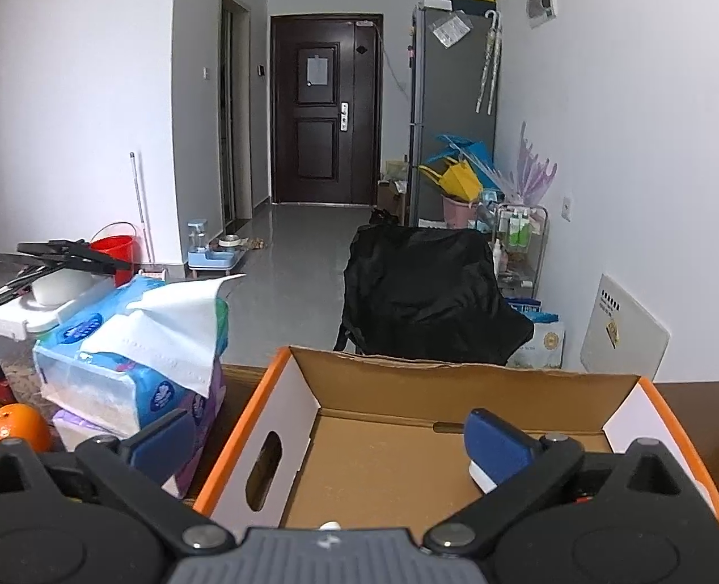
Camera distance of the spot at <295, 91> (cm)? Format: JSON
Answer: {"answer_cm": 413.8}
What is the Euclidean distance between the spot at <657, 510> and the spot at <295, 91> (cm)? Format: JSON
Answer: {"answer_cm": 468.8}
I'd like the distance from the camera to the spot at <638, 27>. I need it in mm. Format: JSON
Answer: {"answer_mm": 897}
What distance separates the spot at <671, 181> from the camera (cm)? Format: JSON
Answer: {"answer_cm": 88.2}
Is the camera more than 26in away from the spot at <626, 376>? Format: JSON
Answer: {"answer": false}
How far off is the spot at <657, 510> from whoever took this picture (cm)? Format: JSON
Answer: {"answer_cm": 5.5}
